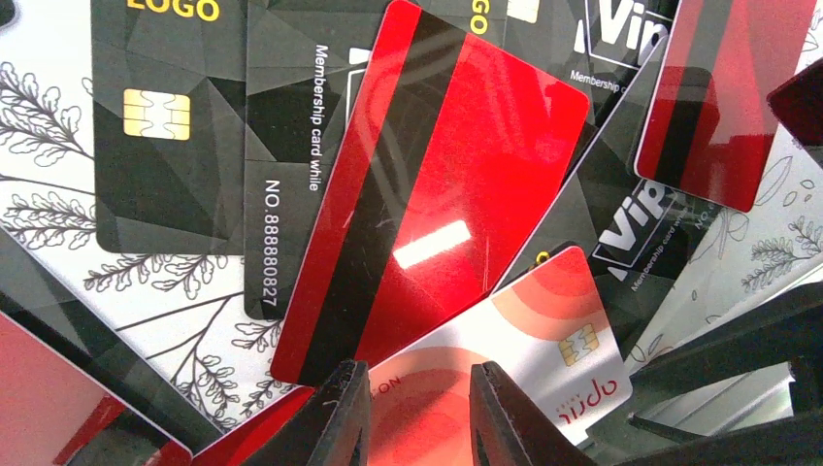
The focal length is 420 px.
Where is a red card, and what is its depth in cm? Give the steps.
Pixel: (467, 123)
Opposite edges: (384, 359), (492, 45)
Span in the image = sqrt((492 - 384)^2 + (359 - 45)^2) = 332 px
Actual span ≈ 7.6 cm
Depth = focal length * actual span / span in the image = 420 * 7.6 / 332 = 9.6 cm
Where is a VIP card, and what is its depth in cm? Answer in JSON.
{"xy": [167, 44], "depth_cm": 7.7}
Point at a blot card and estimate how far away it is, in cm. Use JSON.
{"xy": [536, 329], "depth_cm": 11.0}
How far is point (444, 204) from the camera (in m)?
0.097
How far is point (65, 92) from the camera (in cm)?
7.4
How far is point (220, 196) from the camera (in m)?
0.084
